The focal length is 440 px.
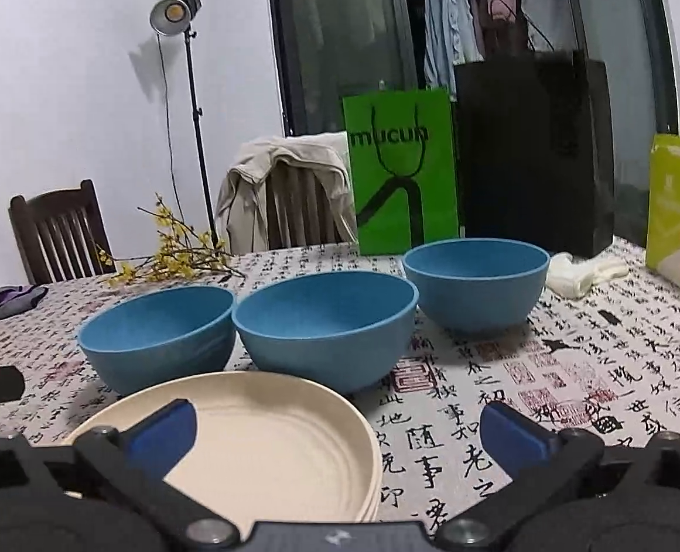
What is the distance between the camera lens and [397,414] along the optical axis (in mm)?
311

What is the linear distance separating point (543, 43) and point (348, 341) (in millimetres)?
3200

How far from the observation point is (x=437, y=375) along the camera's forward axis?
1.176ft

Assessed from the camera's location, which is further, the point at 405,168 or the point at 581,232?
the point at 405,168

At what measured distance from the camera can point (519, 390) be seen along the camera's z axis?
1.039ft

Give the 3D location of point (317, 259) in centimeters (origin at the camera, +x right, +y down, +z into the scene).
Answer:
(-3.9, -3.0, 77.4)

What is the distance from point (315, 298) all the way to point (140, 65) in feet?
6.189

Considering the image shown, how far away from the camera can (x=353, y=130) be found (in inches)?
27.77

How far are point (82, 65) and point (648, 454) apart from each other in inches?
70.05

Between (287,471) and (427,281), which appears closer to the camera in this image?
(287,471)

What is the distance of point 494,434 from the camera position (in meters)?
0.116

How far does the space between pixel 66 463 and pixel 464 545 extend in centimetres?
7.7

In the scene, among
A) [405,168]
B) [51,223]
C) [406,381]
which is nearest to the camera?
[406,381]

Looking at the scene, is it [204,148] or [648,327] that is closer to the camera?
[648,327]

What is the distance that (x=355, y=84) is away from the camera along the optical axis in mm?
2158

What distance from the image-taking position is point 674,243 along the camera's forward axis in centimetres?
46.5

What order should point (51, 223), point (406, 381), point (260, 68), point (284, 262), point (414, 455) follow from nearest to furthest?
point (414, 455)
point (406, 381)
point (284, 262)
point (51, 223)
point (260, 68)

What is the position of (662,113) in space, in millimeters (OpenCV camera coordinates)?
(2005, -1050, 2029)

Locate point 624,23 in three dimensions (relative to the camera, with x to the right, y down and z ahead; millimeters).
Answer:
(1758, -1610, 1938)

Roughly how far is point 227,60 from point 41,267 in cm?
136.2

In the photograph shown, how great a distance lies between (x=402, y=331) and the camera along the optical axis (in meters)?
0.314

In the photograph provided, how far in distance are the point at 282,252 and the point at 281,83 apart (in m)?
1.511

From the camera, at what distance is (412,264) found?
46.2 cm
